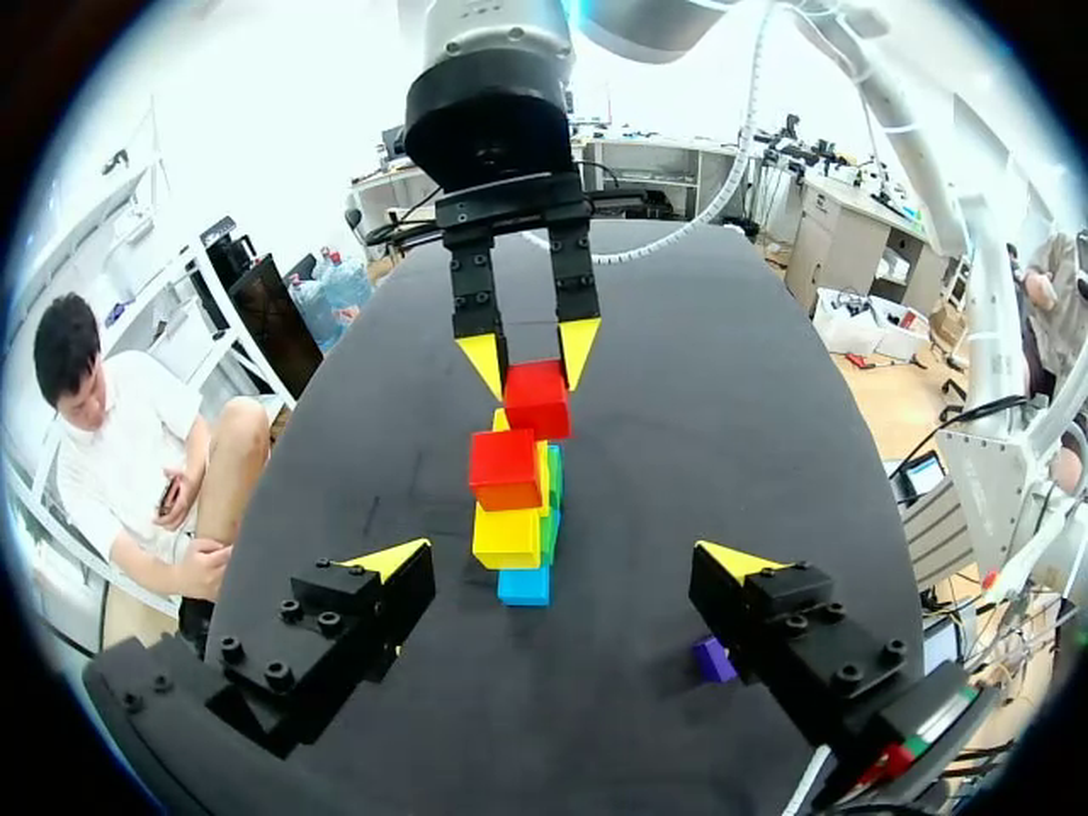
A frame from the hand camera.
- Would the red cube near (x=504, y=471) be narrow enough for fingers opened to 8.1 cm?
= yes
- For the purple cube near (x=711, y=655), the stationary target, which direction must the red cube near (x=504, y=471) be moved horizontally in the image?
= right
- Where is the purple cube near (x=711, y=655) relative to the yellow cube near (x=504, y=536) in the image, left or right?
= right
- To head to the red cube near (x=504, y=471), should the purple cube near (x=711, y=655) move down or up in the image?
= up
